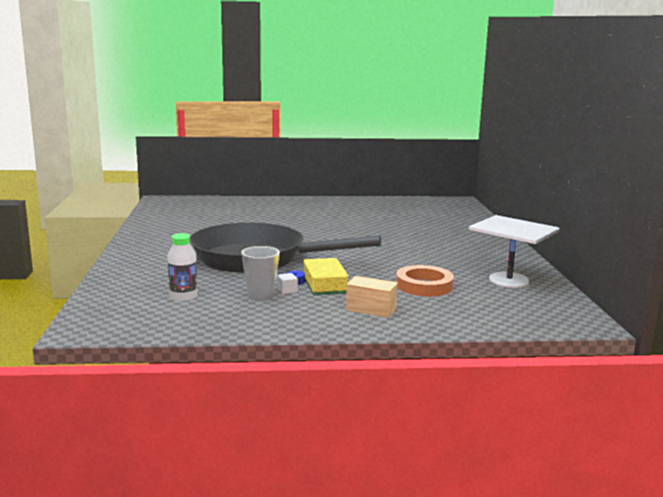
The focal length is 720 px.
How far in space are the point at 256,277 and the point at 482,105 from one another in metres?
1.052

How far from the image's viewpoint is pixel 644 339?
1169mm

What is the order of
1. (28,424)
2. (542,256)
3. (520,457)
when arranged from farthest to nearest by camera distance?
(542,256), (520,457), (28,424)

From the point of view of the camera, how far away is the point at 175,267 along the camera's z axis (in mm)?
1278

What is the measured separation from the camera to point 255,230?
162.8cm

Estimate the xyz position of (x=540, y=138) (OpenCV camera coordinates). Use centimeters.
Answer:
(46.6, -24.6, 160.7)

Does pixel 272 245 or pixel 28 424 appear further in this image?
pixel 272 245

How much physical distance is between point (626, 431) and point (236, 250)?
3.048 feet

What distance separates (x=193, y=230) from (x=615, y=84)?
97.8cm

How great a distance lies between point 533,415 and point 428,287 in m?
0.519

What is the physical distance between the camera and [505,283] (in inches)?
54.86

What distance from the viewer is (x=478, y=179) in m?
2.093

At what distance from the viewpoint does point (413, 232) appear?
1.748 meters

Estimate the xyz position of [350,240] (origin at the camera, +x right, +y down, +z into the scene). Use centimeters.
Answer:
(3.9, -1.7, 145.9)

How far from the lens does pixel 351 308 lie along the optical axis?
1.263 meters

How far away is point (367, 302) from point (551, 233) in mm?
391

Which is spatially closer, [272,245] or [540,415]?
[540,415]

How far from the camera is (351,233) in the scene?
5.671ft

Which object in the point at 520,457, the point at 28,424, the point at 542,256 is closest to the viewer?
the point at 28,424

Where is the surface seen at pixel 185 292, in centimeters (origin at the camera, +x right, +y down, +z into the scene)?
(-26.1, 7.9, 129.2)

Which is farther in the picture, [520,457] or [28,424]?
[520,457]

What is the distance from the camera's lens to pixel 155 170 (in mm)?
2023

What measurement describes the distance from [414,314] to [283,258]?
0.330 metres
